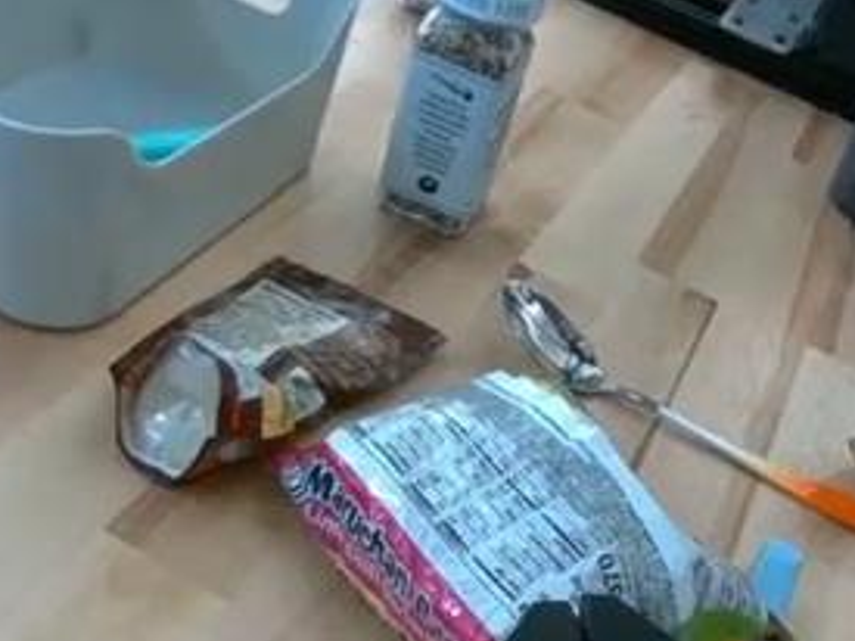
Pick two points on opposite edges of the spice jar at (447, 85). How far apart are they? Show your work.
Actual size ≈ 4.5 cm
Opposite edges: (407, 74), (515, 104)
Apparent size = √((515 - 407)² + (104 - 74)²) = 112 px
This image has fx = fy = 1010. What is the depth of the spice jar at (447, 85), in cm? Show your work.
Depth = focal length · actual size / apparent size = 1010 · 4.5 / 112 = 40.6 cm
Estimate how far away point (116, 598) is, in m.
0.279
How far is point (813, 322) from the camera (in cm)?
47.7
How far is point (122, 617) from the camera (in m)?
0.276
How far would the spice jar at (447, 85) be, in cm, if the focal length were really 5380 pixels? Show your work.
Depth = focal length · actual size / apparent size = 5380 · 4.5 / 112 = 216.2 cm
